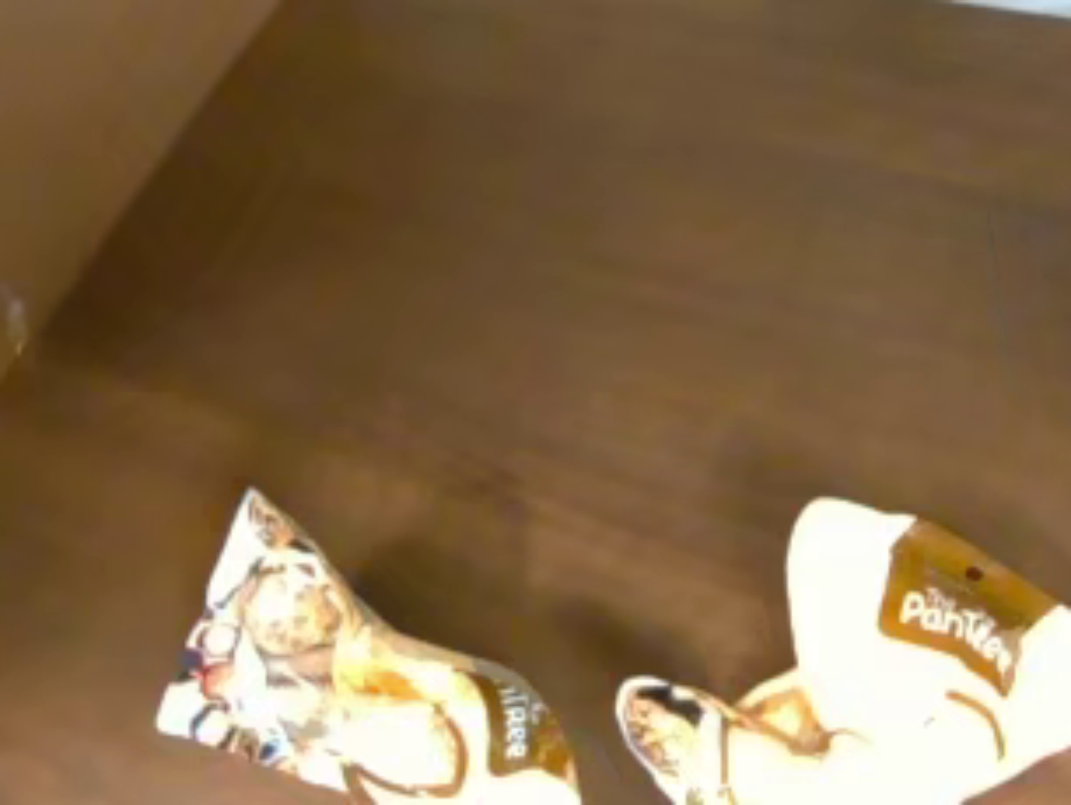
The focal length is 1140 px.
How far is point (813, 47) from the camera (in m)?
0.727
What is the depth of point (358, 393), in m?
0.638
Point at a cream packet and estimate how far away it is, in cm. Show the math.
Location: (379, 715)
Opposite edges: (203, 609), (573, 767)
Apparent size = sqrt((573 - 203)^2 + (767 - 609)^2) = 402 px
Physical size: about 18.3 cm
Distance = focal length * physical size / apparent size = 1140 * 18.3 / 402 = 51.9 cm
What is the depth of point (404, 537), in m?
0.584
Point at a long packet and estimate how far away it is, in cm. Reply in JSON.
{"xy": [953, 677], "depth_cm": 46.0}
